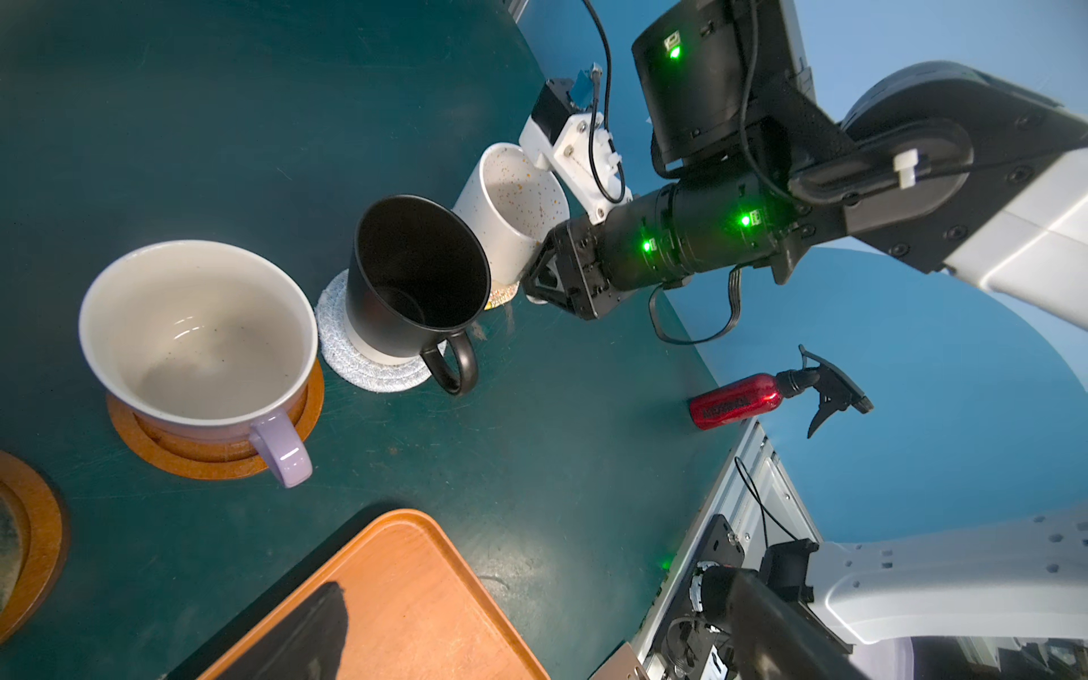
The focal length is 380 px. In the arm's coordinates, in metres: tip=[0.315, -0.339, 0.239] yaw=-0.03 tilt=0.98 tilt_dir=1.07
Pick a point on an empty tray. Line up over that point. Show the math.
Empty tray: at (400, 588)
Where the gripper would land: (353, 555)
Offset right in the image ~ 0.035 m
Offset up in the image ~ -0.022 m
Image right, in the arm's axes = (cos(yaw), sin(yaw)) = (cos(-0.03), sin(-0.03)) = (1.000, -0.030)
Image up, in the arm's axes = (-sin(yaw), cos(yaw)) = (0.030, 1.000)
Move = offset right * image right + offset up * image up = 0.035 * (1.000, -0.030) + (-0.022) * (0.030, 1.000) = (0.034, -0.023) m
Goal = tip + move = (0.315, -0.339) + (0.034, -0.023) = (0.349, -0.362) m
Length of the move = sqrt(0.034**2 + (-0.023)**2) = 0.041 m
Lined up to begin with (within 0.02 m)? 0.041 >= 0.02, so no
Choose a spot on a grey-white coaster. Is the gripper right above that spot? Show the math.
Grey-white coaster: at (347, 353)
Where the gripper would land: (353, 555)
Offset right in the image ~ -0.026 m
Offset up in the image ~ 0.133 m
Image right, in the arm's axes = (cos(yaw), sin(yaw)) = (cos(-0.03), sin(-0.03)) = (1.000, -0.030)
Image up, in the arm's axes = (-sin(yaw), cos(yaw)) = (0.030, 1.000)
Move = offset right * image right + offset up * image up = -0.026 * (1.000, -0.030) + 0.133 * (0.030, 1.000) = (-0.022, 0.134) m
Goal = tip + move = (0.315, -0.339) + (-0.022, 0.134) = (0.293, -0.205) m
Length of the move = sqrt((-0.022)**2 + 0.134**2) = 0.136 m
Lined up (within 0.02 m)? 0.136 >= 0.02, so no
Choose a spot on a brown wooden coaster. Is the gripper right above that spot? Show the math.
Brown wooden coaster: at (194, 459)
Where the gripper would land: (353, 555)
Offset right in the image ~ -0.097 m
Offset up in the image ~ 0.052 m
Image right, in the arm's axes = (cos(yaw), sin(yaw)) = (cos(-0.03), sin(-0.03)) = (1.000, -0.030)
Image up, in the arm's axes = (-sin(yaw), cos(yaw)) = (0.030, 1.000)
Move = offset right * image right + offset up * image up = -0.097 * (1.000, -0.030) + 0.052 * (0.030, 1.000) = (-0.095, 0.055) m
Goal = tip + move = (0.315, -0.339) + (-0.095, 0.055) = (0.220, -0.284) m
Length of the move = sqrt((-0.095)**2 + 0.055**2) = 0.110 m
Lined up (within 0.02 m)? 0.110 >= 0.02, so no
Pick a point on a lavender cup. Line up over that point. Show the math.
Lavender cup: at (200, 336)
Where the gripper would land: (353, 555)
Offset right in the image ~ -0.109 m
Offset up in the image ~ 0.119 m
Image right, in the arm's axes = (cos(yaw), sin(yaw)) = (cos(-0.03), sin(-0.03)) = (1.000, -0.030)
Image up, in the arm's axes = (-sin(yaw), cos(yaw)) = (0.030, 1.000)
Move = offset right * image right + offset up * image up = -0.109 * (1.000, -0.030) + 0.119 * (0.030, 1.000) = (-0.105, 0.122) m
Goal = tip + move = (0.315, -0.339) + (-0.105, 0.122) = (0.210, -0.217) m
Length of the move = sqrt((-0.105)**2 + 0.122**2) = 0.161 m
Lined up to begin with (within 0.02 m)? 0.161 >= 0.02, so no
